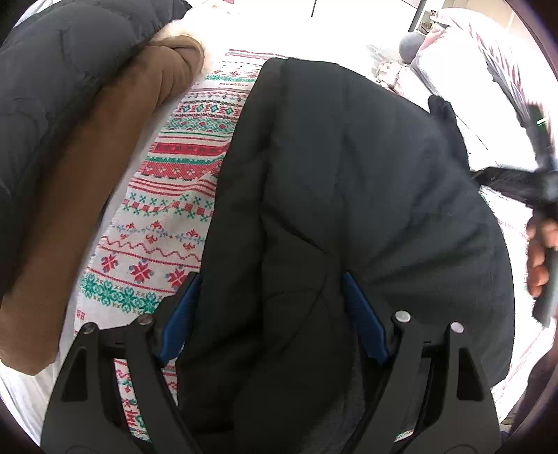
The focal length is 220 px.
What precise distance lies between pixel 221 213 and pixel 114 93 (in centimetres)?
16.5

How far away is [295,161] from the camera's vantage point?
12.1 centimetres

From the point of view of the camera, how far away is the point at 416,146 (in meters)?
0.151

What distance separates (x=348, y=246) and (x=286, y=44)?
0.523 meters

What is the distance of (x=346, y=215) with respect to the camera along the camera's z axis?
126 millimetres

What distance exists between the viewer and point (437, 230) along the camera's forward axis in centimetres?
13.5

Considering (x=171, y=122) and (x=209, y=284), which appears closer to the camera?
(x=209, y=284)

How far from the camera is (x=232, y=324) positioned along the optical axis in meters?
0.090

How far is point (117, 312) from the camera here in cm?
10.8

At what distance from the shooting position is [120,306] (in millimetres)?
110

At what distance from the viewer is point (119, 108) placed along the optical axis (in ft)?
0.457

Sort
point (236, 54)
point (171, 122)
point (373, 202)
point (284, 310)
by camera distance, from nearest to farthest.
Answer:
point (284, 310)
point (373, 202)
point (171, 122)
point (236, 54)

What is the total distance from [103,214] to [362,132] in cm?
22.3

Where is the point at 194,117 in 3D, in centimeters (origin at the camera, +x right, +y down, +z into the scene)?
(-8.7, -11.7, 20.5)

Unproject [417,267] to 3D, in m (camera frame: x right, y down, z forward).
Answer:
(0.104, 0.031, 0.126)

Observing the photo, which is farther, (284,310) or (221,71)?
(221,71)

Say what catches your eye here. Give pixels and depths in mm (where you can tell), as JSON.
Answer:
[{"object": "large black quilted jacket", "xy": [349, 182], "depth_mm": 131}, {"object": "dark padded coat", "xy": [45, 87]}]

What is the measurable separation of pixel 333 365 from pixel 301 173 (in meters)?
0.101
